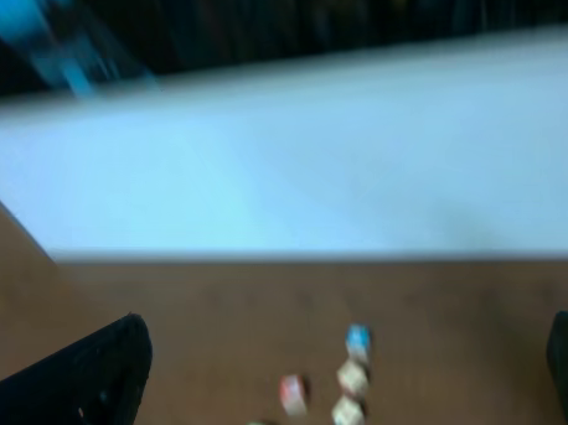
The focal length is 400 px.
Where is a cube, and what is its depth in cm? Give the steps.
Pixel: (351, 374)
Edges: (343, 391), (365, 369)
Span in pixels = √((365 − 343)² + (391 − 369)²) = 31 px
Physical span ≈ 4.4 cm
Distance = focal length × physical span ÷ span in pixels = 400 × 4.4 ÷ 31 = 56.8 cm
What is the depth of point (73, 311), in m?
0.870
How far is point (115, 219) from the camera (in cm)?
89.1
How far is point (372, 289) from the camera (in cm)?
75.3
